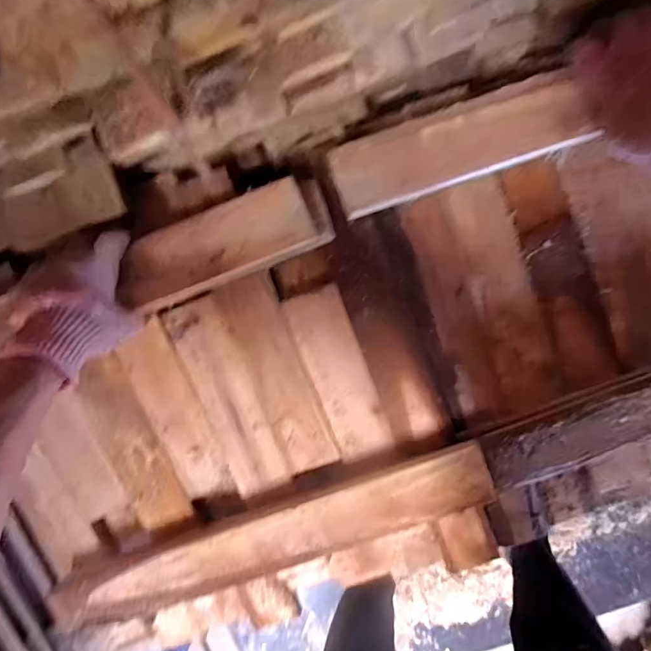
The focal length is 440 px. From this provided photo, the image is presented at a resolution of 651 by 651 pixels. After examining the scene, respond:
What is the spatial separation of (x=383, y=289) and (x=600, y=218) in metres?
0.231

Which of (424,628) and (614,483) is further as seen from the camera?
(424,628)

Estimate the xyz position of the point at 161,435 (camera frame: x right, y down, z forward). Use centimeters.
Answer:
(-18.6, 12.7, 50.7)

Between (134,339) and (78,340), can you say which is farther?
(134,339)

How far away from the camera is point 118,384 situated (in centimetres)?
50.6

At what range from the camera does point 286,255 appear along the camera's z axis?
447 millimetres

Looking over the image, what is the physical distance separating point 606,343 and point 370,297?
0.252m

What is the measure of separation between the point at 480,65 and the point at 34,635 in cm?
120.3

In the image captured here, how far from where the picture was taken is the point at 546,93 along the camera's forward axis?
15.67 inches

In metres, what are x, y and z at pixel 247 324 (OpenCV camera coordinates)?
(-0.084, 0.000, 0.488)

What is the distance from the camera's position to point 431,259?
460 mm

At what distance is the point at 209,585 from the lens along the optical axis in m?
0.479

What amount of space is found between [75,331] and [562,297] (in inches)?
18.07

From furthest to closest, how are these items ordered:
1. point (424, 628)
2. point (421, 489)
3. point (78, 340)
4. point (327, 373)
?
point (424, 628) > point (327, 373) > point (421, 489) > point (78, 340)

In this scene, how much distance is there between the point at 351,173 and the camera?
42.9cm

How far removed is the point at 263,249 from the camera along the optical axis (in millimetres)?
446

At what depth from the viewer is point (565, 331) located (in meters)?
0.447

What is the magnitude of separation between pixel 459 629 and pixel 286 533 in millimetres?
736

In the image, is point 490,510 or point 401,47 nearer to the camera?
point 401,47

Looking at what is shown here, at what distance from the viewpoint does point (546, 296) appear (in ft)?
1.470

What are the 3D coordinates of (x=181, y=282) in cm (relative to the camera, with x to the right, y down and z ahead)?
(-14.1, -4.1, 44.8)

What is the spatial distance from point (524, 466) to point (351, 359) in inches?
8.37

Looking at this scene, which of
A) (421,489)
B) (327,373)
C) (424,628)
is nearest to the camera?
(421,489)
